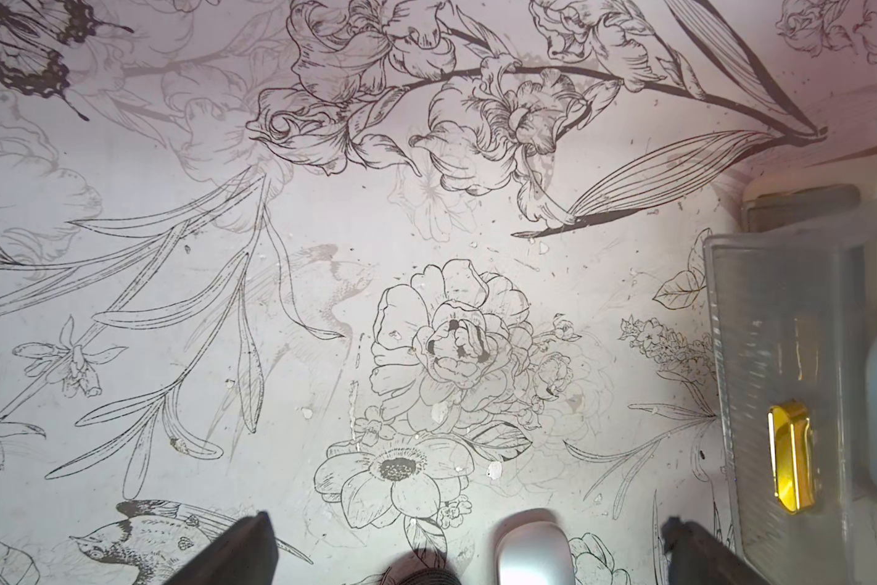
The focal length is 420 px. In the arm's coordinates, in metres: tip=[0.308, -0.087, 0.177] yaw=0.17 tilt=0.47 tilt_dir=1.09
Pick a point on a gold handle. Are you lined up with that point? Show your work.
Gold handle: pixel (787, 456)
Going straight down, the gripper lands at: (392, 368)
Offset right in the image ≈ 0.161 m
Offset up in the image ≈ -0.021 m
Image right, in the arm's axes = (cos(yaw), sin(yaw)) = (cos(0.17), sin(0.17)) = (0.986, 0.169)
Image up, in the arm's axes = (-sin(yaw), cos(yaw)) = (-0.169, 0.986)
Move = offset right × image right + offset up × image up = 0.161 × (0.986, 0.169) + (-0.021) × (-0.169, 0.986) = (0.162, 0.007) m
New position = tip + move = (0.308, -0.087) + (0.162, 0.007) = (0.470, -0.080) m
Length of the move = √(0.162² + 0.007²) = 0.162 m
Lined up (within 0.02 m)? 0.162 ≥ 0.02, so no
